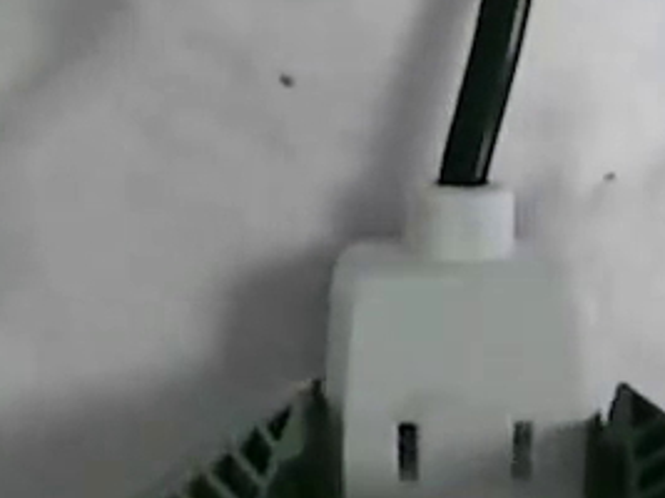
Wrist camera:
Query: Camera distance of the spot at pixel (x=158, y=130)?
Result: That's 12.2cm.
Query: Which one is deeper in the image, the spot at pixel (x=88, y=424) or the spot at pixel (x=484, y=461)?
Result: The spot at pixel (x=88, y=424), I'd say.
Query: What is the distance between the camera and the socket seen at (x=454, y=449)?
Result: Estimated at 11.3cm.
